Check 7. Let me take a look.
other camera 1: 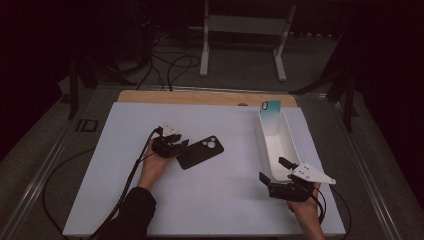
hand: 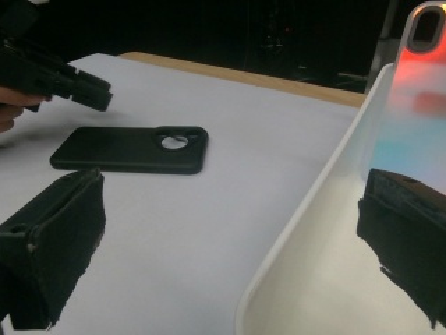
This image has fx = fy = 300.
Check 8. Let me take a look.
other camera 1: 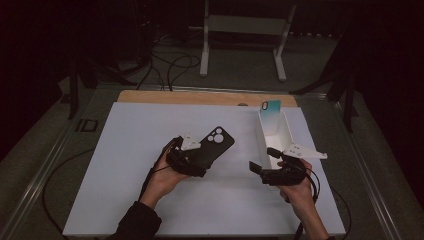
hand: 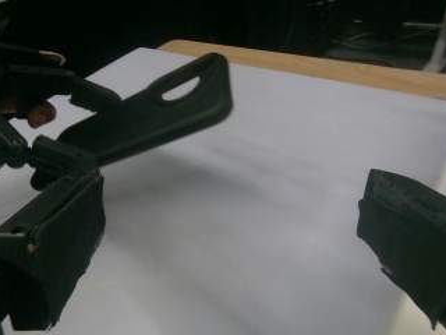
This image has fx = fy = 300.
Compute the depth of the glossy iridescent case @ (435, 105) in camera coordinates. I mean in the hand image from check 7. Approximately 10.2 in.
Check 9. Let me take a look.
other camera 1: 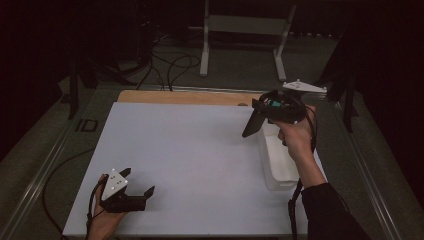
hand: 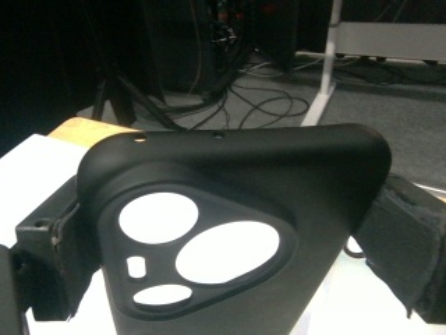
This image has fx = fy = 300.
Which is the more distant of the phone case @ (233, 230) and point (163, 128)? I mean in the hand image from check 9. Point (163, 128).
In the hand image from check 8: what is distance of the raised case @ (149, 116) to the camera Approximately 8.1 in.
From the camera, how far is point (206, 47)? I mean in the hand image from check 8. Approximately 24.4 in.
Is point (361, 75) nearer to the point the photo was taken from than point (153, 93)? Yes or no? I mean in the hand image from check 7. No.
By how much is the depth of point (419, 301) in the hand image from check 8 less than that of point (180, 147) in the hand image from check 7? 9.8 in.
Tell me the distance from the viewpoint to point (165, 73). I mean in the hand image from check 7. Approximately 21.1 in.
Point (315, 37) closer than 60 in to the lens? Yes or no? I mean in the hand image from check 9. No.
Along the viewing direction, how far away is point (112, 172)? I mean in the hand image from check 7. Approximately 11.9 in.
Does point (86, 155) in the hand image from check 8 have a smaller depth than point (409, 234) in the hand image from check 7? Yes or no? No.
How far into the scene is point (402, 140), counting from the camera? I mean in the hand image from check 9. Approximately 56.5 in.
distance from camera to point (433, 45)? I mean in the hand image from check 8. Approximately 66.6 in.
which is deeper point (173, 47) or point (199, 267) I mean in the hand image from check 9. Point (173, 47).
